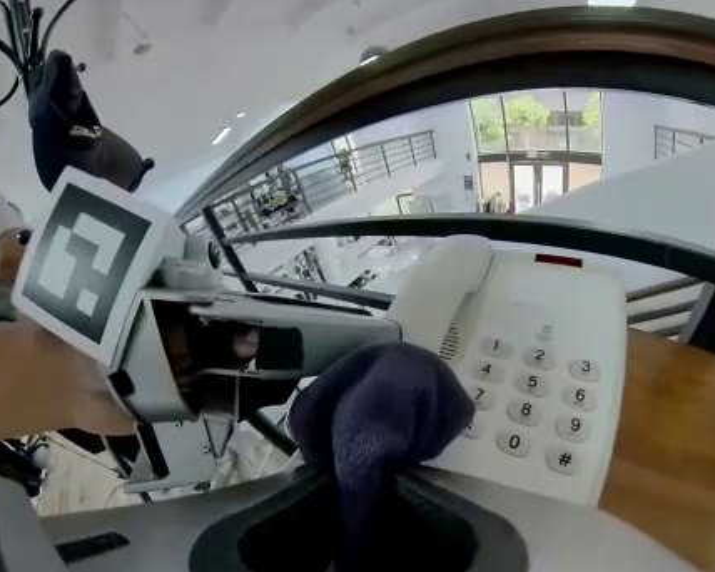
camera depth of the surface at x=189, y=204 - 991mm
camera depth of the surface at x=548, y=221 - 271mm
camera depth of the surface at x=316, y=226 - 589mm
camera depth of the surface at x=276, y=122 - 430mm
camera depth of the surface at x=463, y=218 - 346mm
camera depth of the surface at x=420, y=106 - 277mm
